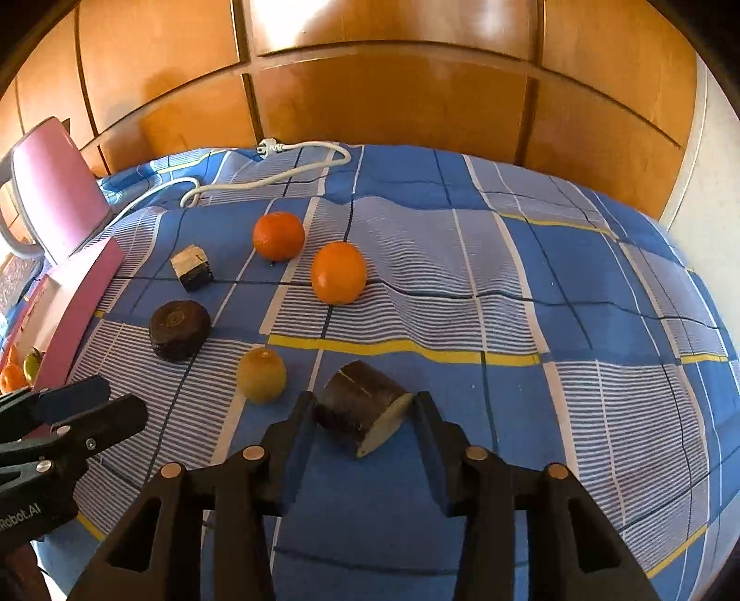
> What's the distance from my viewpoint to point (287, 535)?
9.3 cm
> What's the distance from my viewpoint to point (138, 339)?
16.3 cm
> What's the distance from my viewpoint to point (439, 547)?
8.6 cm
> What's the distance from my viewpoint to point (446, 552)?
8.4 cm
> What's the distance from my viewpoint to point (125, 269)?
21.5 cm
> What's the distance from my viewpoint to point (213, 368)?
15.0 cm
